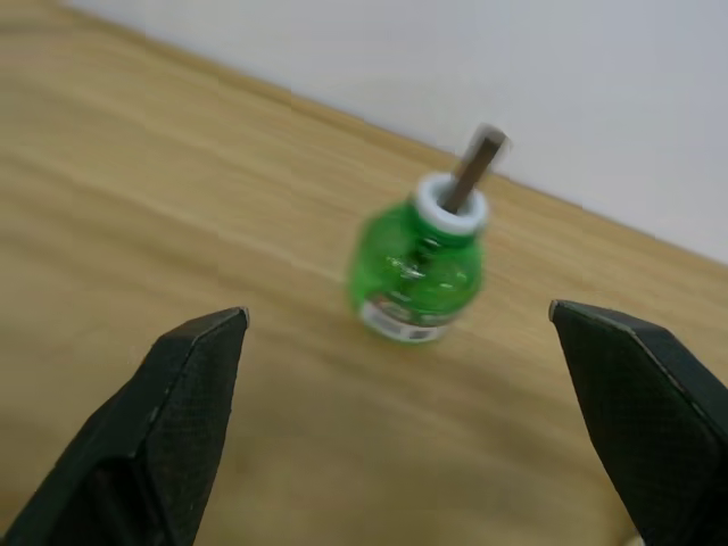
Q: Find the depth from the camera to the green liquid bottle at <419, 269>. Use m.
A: Around 0.132m.
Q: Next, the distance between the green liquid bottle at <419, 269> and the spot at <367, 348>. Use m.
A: That's roughly 0.034m.
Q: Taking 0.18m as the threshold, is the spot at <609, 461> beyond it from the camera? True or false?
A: false
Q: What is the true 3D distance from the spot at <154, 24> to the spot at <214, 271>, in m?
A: Estimated: 0.157m.
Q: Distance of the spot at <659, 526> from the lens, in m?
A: Looks like 0.067m.
